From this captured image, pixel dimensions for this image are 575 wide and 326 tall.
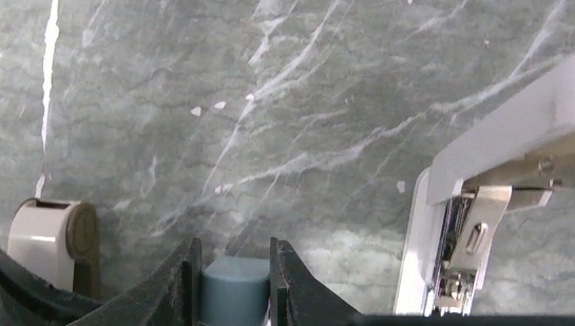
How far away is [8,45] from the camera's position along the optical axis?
7.83 inches

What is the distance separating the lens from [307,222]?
20.3 centimetres

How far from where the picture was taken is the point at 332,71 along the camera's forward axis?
194mm

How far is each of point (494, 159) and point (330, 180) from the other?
8.8cm

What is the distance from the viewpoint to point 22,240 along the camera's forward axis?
17.8cm

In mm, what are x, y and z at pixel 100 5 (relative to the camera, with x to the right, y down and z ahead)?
(-80, -67, 195)

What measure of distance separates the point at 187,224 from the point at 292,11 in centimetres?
10.3

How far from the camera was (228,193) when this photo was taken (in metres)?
0.203

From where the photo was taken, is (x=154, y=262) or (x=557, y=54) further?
(x=154, y=262)

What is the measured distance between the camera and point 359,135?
19.7 cm

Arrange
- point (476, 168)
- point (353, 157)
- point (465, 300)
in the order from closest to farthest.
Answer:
point (476, 168) < point (465, 300) < point (353, 157)

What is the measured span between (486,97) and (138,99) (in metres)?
0.146

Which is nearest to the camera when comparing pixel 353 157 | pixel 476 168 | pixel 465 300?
pixel 476 168

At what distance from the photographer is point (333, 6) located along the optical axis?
7.48 inches

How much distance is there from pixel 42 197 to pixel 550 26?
0.751ft

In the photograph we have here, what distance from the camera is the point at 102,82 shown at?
19.9 cm

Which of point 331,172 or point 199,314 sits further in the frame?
point 331,172

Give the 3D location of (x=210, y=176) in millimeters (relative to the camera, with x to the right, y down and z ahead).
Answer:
(-35, 6, 202)

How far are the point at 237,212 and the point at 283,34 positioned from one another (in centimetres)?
7.9

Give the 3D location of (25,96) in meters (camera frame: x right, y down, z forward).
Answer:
(-0.119, -0.030, 0.202)

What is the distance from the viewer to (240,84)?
196 mm

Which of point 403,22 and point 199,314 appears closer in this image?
point 199,314
